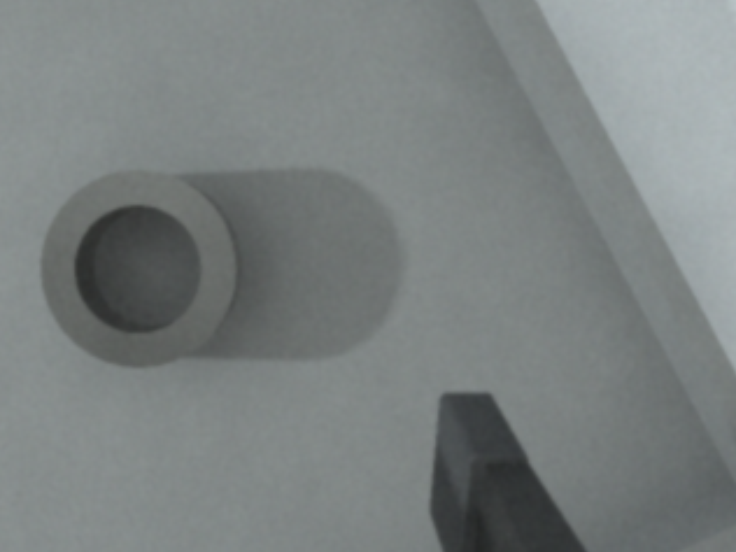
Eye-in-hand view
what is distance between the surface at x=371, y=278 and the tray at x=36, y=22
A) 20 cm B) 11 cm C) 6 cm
B)
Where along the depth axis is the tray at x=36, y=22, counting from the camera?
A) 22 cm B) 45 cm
A)
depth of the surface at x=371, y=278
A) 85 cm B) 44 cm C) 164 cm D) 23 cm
D)
